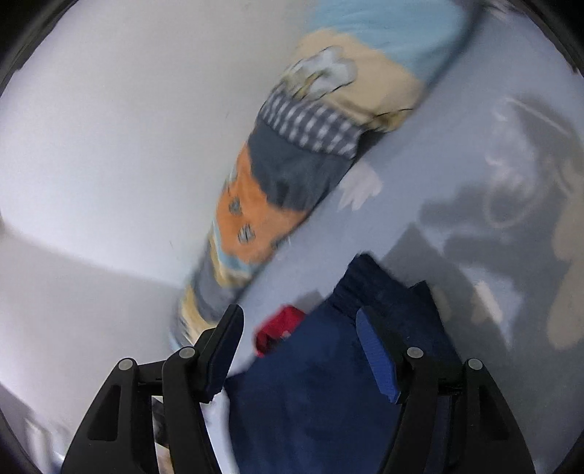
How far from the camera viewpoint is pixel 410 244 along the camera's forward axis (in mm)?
197

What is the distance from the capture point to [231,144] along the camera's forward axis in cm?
78.4

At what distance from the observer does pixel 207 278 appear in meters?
0.53

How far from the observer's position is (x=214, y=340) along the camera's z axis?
8.2 centimetres

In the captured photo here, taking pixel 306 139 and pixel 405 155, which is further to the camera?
pixel 306 139

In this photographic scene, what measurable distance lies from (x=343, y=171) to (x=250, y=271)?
295 mm

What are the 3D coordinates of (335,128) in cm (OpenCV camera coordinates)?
(4.6, -14.3, 23.8)

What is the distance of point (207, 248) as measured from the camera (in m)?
0.55

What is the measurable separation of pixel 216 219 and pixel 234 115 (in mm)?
483

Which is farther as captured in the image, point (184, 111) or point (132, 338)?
point (132, 338)

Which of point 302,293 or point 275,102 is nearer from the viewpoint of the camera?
point 275,102

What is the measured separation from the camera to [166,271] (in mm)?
1186

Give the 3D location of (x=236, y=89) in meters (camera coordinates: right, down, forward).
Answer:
(-0.215, -0.568, 0.635)

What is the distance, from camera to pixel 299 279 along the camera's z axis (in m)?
0.36

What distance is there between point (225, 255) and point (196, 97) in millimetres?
622

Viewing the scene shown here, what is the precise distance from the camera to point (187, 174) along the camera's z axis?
32.50 inches

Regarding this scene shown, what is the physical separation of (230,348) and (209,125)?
33.72 inches

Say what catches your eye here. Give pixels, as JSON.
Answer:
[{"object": "dark blue cloth", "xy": [310, 383]}]
